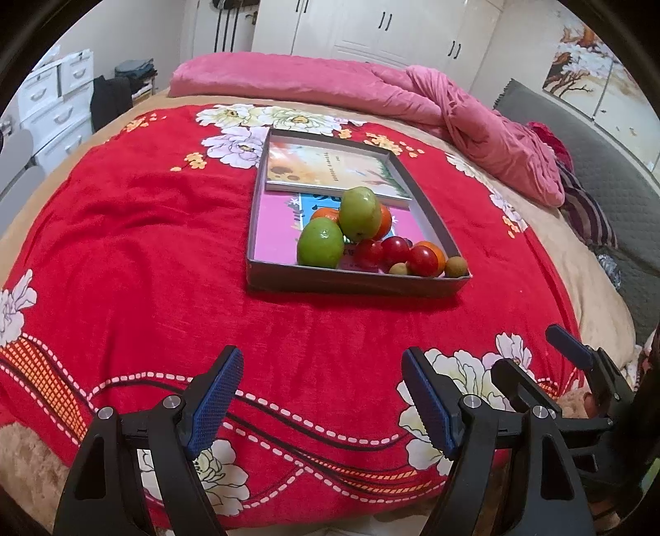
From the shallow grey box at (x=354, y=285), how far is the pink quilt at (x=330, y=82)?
725mm

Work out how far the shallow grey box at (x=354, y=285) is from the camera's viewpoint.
219mm

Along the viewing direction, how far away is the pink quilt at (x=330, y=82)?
603mm

